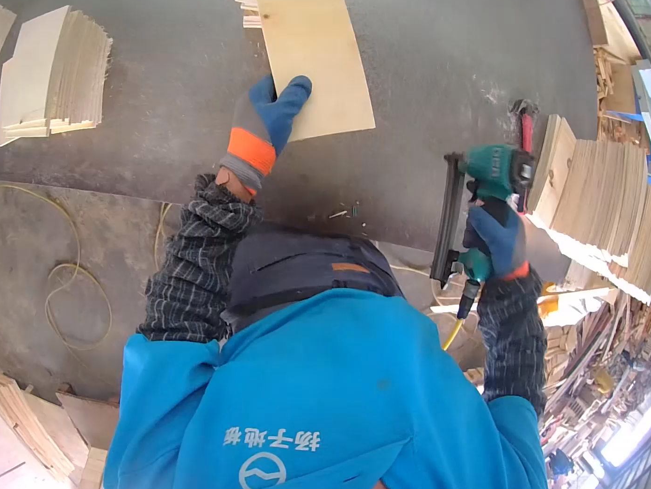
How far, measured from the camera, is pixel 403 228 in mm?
637

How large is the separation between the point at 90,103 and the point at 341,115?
0.448 meters

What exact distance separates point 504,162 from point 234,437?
416 millimetres

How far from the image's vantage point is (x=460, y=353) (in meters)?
1.952

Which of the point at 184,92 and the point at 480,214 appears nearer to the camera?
the point at 480,214

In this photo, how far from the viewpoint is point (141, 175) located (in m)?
0.472

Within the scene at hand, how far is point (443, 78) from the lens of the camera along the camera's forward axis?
0.542 meters

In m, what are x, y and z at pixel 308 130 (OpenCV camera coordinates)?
(-0.020, -0.143, 0.341)

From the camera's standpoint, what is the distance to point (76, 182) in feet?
1.442

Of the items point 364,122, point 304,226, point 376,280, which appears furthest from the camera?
point 304,226

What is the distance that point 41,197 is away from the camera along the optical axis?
39.95 inches

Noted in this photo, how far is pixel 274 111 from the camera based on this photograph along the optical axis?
0.957 feet

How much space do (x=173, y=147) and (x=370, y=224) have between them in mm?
430

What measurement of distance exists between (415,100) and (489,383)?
56.3 cm

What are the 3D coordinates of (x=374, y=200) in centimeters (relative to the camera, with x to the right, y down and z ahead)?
(10.2, -9.2, 59.1)

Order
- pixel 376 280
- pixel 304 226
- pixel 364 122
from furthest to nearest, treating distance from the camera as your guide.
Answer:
pixel 304 226 → pixel 376 280 → pixel 364 122

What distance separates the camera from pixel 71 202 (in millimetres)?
1062

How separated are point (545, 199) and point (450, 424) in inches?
29.91

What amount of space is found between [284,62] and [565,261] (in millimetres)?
1180

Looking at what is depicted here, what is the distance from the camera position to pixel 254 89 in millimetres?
298

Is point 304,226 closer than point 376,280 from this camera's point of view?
No

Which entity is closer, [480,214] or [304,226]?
[480,214]

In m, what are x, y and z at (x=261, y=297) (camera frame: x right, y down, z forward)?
(-0.094, 0.079, 0.412)
